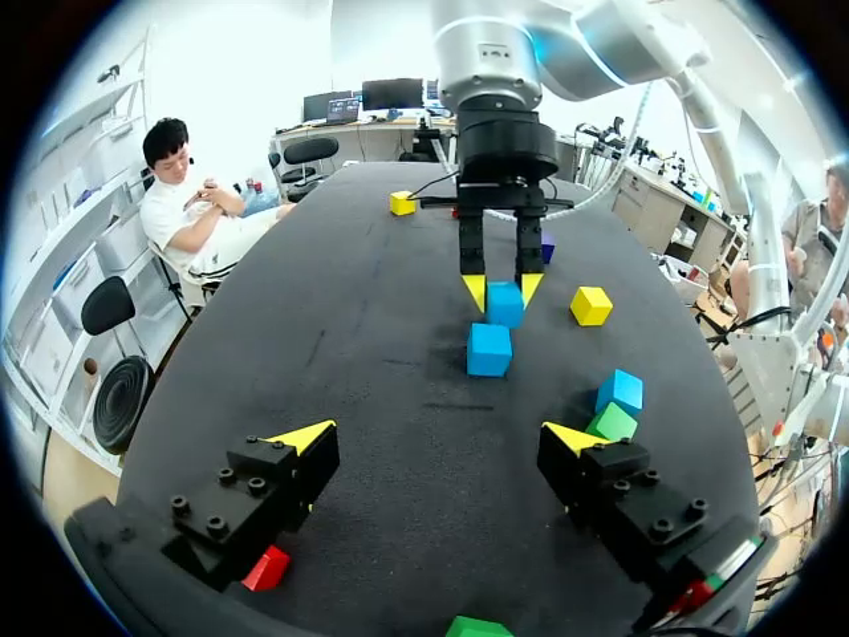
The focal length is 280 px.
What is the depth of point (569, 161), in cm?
222.5
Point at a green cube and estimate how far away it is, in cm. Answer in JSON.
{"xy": [612, 424], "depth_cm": 16.1}
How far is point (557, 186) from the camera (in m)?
0.606
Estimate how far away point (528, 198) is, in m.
0.209
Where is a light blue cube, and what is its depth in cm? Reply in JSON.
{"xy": [506, 305], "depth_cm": 23.1}
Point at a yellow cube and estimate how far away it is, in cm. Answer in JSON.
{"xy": [590, 305], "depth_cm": 24.7}
